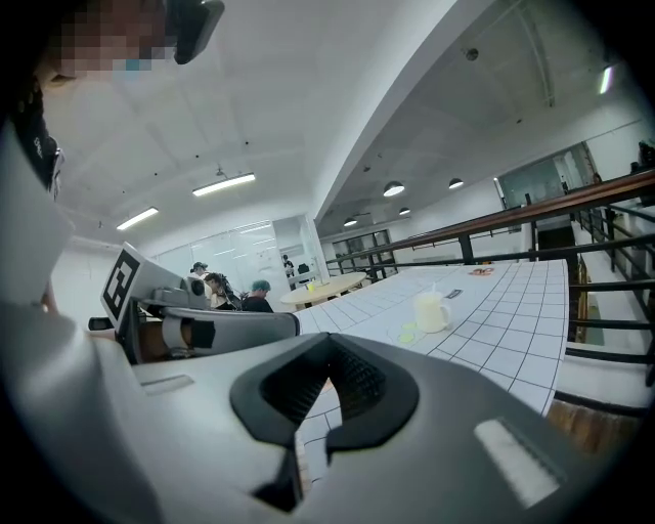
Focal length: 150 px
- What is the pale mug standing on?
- A white table with a grid pattern
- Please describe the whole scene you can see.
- Your gripper is in front of a white table marked with a black grid, which holds a pale cup and a few small items. A railing with a brown top runs along the right side, and a few people and a round-edged table are in the background. The room is bright, with white walls and ceiling lights.
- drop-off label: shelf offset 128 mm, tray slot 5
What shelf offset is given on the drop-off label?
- 128 mm
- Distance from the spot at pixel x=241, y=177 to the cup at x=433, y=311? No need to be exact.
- Roughly 3.1 metres.
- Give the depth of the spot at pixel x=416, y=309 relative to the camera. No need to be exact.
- Depth: 0.4 metres.
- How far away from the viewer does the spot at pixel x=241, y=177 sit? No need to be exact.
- 2.3 metres from the camera.
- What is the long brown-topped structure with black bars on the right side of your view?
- A railing
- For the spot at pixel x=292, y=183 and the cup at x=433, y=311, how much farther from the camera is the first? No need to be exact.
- Roughly 3.4 metres.
